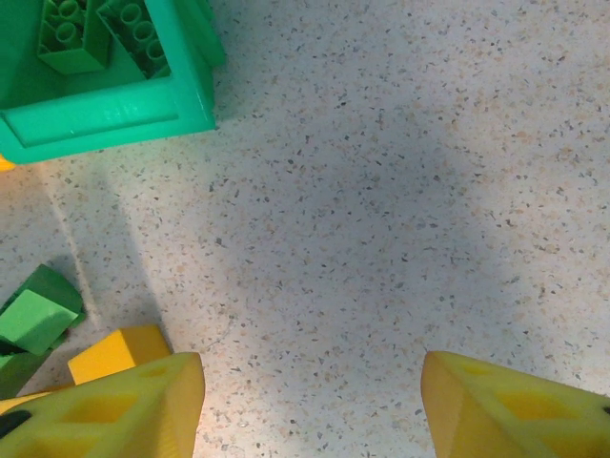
Input: Nudging the green rectangular plastic bin seen at [55, 114] so it sits nearer the image's vertical centre line means moving it which way, right or left?
Output: right
Input: Viewing the camera frame correctly, on which side of the gripper is the square yellow brick seen at [130, 347], left or right?
Output: left
